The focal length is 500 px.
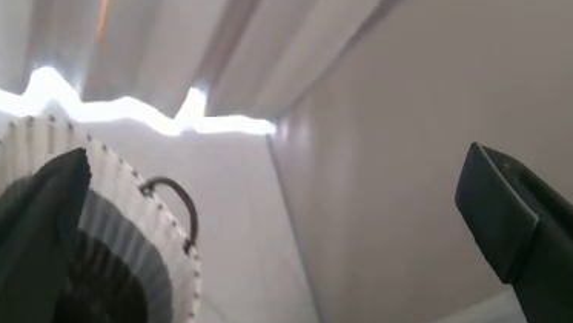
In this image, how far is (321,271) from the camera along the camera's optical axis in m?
1.430

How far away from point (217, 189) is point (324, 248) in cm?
35.3

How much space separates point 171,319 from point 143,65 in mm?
706

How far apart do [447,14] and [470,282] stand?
2.012ft

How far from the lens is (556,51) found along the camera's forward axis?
1.015 m

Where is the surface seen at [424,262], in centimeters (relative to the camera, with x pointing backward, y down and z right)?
(-119.1, 23.4, 31.9)

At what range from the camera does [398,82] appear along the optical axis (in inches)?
51.17

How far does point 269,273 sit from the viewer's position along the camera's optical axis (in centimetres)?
141.0

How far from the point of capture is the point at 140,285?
1.038 metres

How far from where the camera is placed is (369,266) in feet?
4.305

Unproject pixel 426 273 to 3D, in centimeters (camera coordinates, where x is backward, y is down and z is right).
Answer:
(-118.4, 25.8, 32.1)

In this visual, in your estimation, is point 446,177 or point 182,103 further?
point 182,103

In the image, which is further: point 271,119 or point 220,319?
point 271,119

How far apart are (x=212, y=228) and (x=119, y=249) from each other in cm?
38.0

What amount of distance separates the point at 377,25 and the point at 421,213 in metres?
0.518

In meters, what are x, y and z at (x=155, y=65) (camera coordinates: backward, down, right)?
(-1.299, -0.257, -0.348)

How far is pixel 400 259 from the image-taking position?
124.2cm

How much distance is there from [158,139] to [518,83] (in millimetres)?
925

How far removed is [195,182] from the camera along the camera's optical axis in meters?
1.424

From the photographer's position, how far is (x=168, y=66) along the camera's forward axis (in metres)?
1.312
